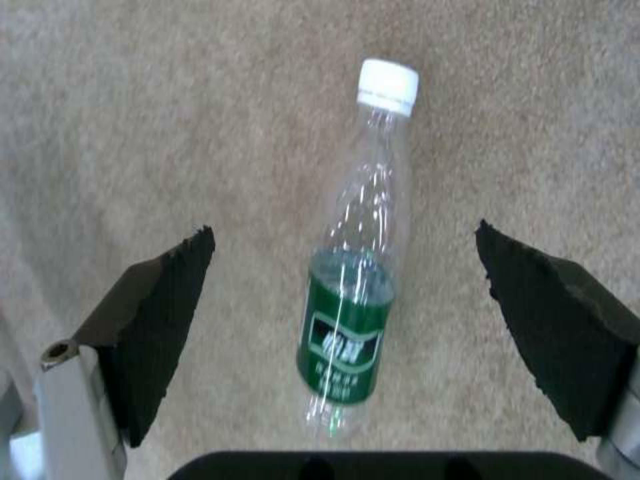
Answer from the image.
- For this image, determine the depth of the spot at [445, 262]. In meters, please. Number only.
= 0.229
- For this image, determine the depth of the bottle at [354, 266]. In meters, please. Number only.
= 0.195
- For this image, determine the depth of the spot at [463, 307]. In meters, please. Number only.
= 0.233
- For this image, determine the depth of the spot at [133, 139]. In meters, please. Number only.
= 0.294
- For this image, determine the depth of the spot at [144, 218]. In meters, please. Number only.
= 0.316
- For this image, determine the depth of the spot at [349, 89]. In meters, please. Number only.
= 0.219
